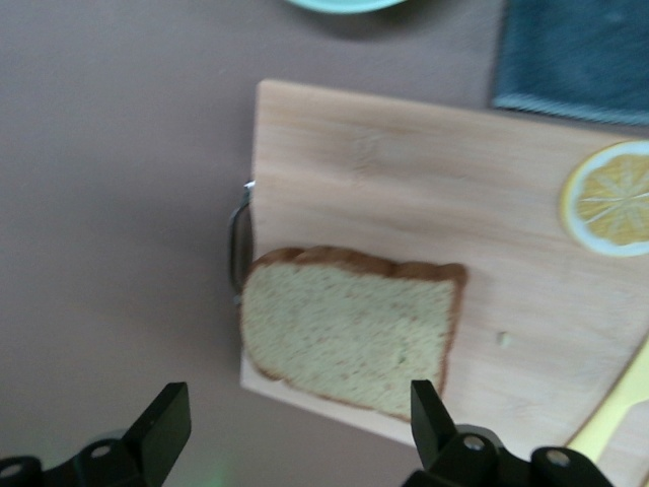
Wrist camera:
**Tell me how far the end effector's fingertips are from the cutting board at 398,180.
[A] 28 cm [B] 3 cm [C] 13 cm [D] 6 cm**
C

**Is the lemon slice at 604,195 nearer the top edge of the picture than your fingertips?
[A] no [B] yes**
B

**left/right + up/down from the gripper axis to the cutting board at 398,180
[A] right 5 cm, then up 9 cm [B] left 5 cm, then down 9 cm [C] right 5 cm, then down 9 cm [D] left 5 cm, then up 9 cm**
A

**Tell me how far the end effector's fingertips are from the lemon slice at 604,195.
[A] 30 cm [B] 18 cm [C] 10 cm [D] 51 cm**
B

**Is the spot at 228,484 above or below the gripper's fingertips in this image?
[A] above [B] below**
B

